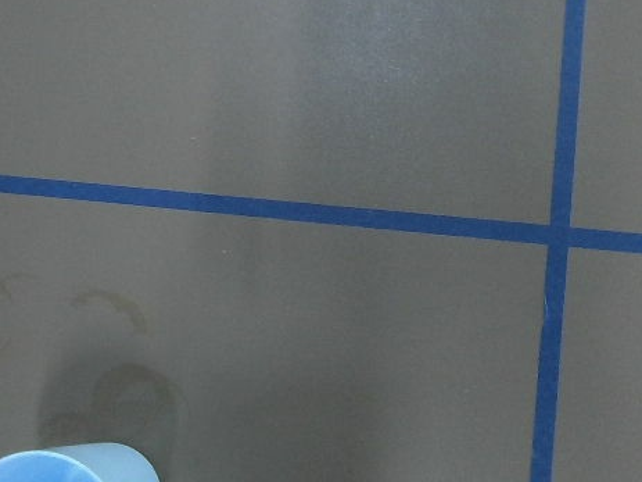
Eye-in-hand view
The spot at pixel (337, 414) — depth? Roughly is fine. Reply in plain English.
The depth is 325 mm.

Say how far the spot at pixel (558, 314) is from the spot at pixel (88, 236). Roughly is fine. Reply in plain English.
It's about 248 mm.

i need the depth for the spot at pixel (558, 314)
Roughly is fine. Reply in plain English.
327 mm or so.

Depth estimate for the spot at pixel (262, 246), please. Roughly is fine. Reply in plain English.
About 337 mm from the camera.

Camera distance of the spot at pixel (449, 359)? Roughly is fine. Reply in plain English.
Roughly 326 mm.

